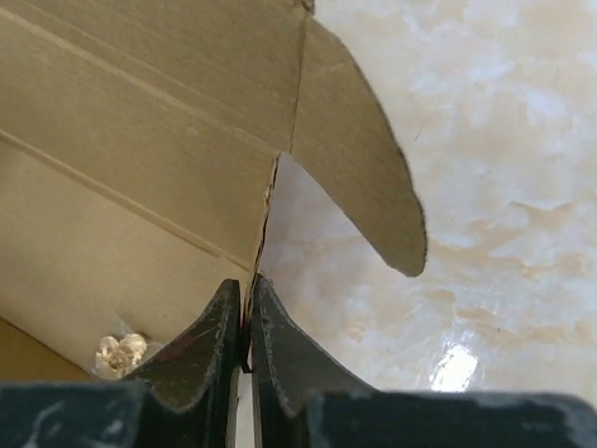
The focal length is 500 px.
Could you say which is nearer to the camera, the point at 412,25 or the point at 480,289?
the point at 480,289

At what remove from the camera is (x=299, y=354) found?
0.09 m

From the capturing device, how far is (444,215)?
251mm

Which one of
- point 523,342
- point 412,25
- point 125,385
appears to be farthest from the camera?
point 412,25

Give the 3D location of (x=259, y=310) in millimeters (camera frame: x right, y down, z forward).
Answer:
(-9, 20, 114)

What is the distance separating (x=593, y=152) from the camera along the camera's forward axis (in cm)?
24.9

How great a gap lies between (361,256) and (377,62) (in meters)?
0.10

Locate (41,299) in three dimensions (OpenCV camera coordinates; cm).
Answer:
(-13.9, 4.1, 25.6)

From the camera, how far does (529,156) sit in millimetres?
252

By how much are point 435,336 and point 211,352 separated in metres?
0.18

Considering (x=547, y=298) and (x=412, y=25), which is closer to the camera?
(x=547, y=298)

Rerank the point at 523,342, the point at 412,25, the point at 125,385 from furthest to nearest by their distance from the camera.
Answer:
the point at 412,25 > the point at 523,342 > the point at 125,385

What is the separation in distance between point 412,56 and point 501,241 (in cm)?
10.5

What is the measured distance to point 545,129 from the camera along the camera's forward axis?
253mm

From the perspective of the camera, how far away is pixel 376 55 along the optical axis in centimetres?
26.7

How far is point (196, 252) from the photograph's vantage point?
24.7 centimetres

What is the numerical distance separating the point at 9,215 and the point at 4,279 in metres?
0.04

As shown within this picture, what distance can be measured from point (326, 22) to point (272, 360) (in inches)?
9.08

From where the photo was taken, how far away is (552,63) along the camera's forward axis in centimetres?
25.8

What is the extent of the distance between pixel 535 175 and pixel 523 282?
0.05 meters

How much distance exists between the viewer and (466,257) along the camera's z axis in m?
0.25

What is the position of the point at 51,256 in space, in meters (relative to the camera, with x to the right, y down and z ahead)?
(-0.133, 0.017, 0.256)
